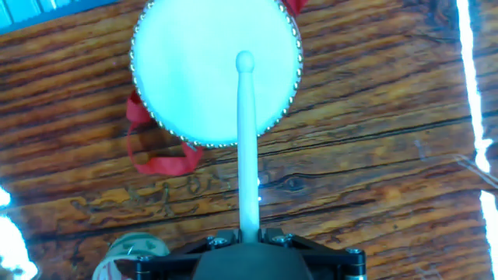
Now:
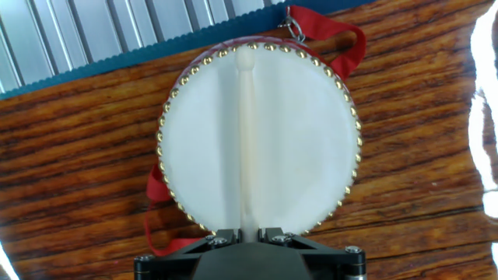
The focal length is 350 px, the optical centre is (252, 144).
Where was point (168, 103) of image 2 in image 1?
[137, 25]
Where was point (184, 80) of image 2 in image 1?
[150, 5]
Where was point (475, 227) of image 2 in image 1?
[413, 146]
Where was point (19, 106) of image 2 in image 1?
[11, 41]
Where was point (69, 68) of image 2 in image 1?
[54, 7]
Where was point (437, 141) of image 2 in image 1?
[380, 70]
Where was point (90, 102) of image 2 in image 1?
[74, 37]
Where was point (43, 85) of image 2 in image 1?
[31, 22]
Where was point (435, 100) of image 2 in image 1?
[378, 33]
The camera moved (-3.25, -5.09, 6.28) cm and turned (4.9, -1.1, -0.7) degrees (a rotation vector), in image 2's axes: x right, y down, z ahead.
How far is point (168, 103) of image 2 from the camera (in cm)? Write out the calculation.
In image 1: (137, 25)
Lens distortion: small
Without the rotation = (137, 25) rotated by (-4.9, 1.1, 0.7) degrees = (148, 57)
Parallax in y = 57 - 103 = -46 px
Pixels from centre = 57 - 144 = -87 px
Depth = (focal length * move down - pixels from centre * move ahead) / parallax = (350 * (-5.09) - (-87) * 6.28) / (-46) = (-1781.5 - (-546.36)) / (-46) = -1235.14 / (-46) = 26.9 cm
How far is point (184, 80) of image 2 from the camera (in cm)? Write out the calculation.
In image 1: (150, 5)
Lens distortion: small
Without the rotation = (150, 5) rotated by (-4.9, 1.1, 0.7) degrees = (162, 38)
Parallax in y = 38 - 80 = -42 px
Pixels from centre = 38 - 144 = -106 px
Depth = (focal length * move down - pixels from centre * move ahead) / parallax = (350 * (-5.09) - (-106) * 6.28) / (-42) = (-1781.5 - (-665.68)) / (-42) = -1115.82 / (-42) = 26.6 cm
